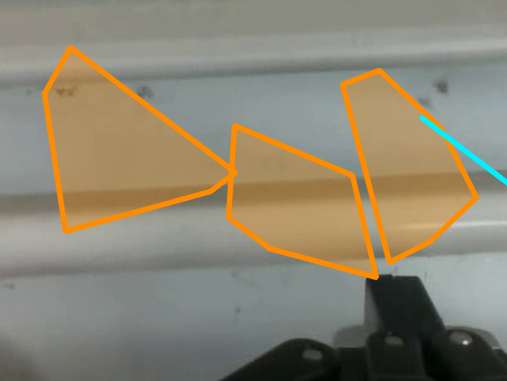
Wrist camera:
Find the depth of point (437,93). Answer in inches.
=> 12.8 inches.
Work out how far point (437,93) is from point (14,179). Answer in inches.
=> 7.3 inches.
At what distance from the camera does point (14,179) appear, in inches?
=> 12.5 inches.
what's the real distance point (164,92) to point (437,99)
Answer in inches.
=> 4.7 inches.
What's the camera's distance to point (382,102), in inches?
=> 12.8 inches.
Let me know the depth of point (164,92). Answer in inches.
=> 13.0 inches.
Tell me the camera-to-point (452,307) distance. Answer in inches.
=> 11.2 inches.
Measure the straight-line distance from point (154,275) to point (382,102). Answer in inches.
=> 4.8 inches.
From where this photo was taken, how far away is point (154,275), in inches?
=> 11.7 inches.
